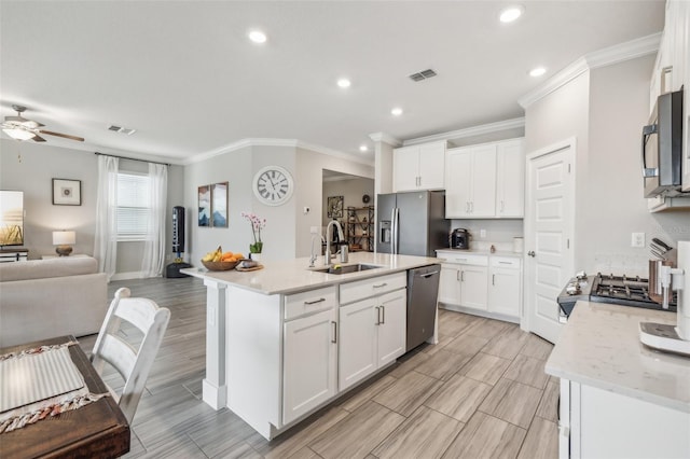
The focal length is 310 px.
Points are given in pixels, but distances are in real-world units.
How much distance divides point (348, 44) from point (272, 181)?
3245 mm

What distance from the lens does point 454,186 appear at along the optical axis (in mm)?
4449

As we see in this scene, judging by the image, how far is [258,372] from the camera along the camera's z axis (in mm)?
1814

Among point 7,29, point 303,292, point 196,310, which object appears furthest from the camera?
point 196,310

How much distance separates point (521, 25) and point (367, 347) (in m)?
2.61

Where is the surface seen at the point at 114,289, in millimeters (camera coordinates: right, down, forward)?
(-4196, 1091, 5602)

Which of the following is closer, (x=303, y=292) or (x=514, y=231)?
(x=303, y=292)

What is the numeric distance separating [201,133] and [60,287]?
289cm

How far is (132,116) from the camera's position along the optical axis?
4.20 metres

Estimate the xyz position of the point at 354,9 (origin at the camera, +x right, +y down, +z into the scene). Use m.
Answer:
(0.06, -1.47, 2.05)

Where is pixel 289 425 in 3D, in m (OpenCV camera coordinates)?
(-0.33, 1.16, 1.82)

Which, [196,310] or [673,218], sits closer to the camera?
[673,218]

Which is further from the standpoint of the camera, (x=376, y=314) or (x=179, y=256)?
(x=179, y=256)

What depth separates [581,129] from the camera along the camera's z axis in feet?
9.04

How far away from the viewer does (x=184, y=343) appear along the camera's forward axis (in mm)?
3139

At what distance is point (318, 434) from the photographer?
1800 millimetres

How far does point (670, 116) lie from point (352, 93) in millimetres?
2745

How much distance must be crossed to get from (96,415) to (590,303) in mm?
2021

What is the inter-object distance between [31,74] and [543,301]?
563 centimetres

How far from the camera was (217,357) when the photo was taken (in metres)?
2.06

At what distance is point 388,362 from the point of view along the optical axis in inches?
99.7

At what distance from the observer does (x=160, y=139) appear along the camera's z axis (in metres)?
5.34

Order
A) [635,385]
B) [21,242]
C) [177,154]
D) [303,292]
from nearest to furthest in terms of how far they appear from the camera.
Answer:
[635,385]
[303,292]
[21,242]
[177,154]
